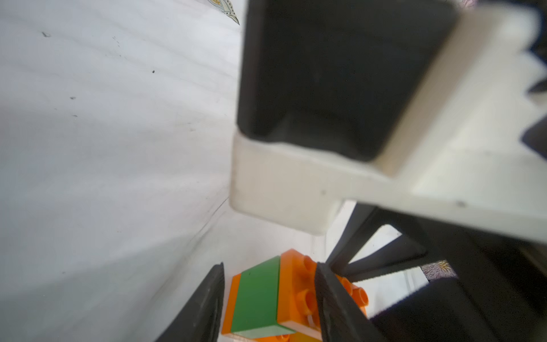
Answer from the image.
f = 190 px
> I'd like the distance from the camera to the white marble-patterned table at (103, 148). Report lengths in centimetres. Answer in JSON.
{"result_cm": 12.0}
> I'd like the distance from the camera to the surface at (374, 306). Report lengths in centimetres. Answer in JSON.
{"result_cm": 24.9}
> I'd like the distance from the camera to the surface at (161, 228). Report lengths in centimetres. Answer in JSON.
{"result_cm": 12.1}
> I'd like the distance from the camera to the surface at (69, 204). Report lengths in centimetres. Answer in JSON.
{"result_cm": 9.7}
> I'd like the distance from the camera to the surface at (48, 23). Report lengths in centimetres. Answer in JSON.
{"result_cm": 13.6}
